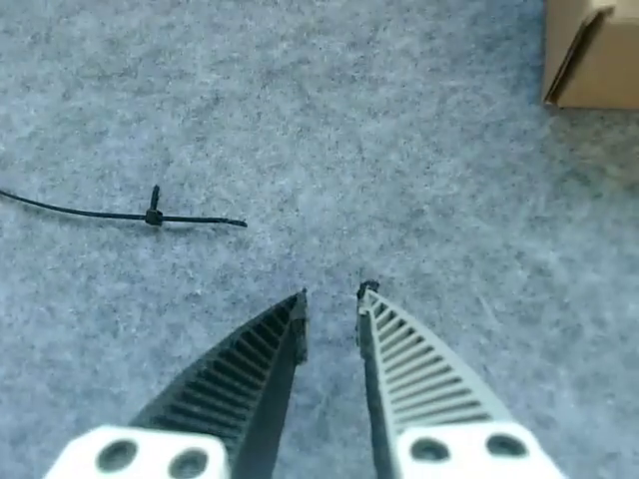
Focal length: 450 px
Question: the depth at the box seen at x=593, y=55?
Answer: 115mm.

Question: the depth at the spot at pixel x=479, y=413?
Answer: 85mm.

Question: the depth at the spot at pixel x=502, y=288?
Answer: 133mm.

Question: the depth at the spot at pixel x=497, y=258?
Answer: 135mm.

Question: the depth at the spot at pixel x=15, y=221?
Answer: 173mm.

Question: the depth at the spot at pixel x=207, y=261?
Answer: 153mm.

